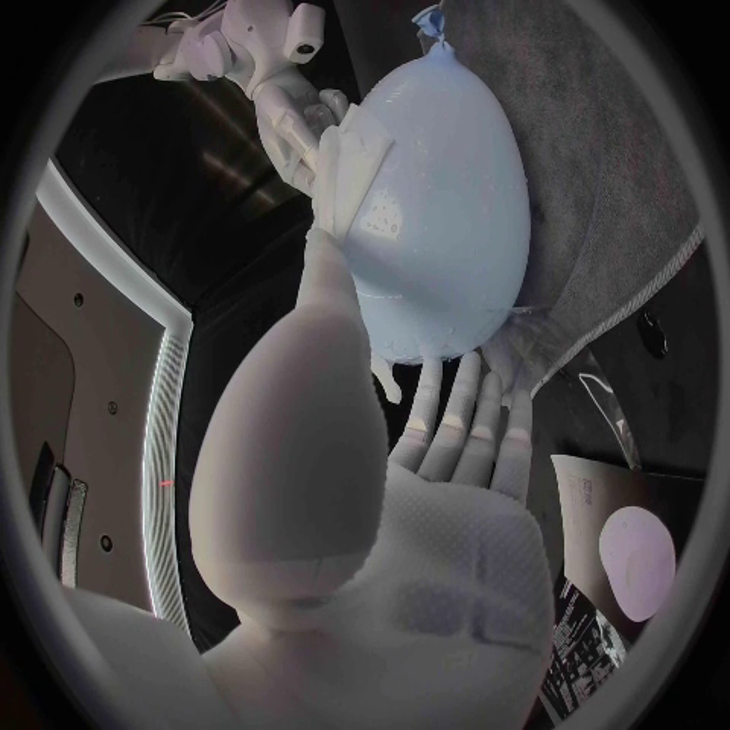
<question>Looking at this photo, what's the depth of the spot at pixel [537, 285] (millimeters)?</question>
<answer>135 mm</answer>
<question>distance the spot at pixel [537, 285] and the spot at pixel [505, 362]
(Unit: millimeters)</question>
<answer>93 mm</answer>
<question>i need the depth for the spot at pixel [505, 362]
(Unit: millimeters)</question>
<answer>211 mm</answer>
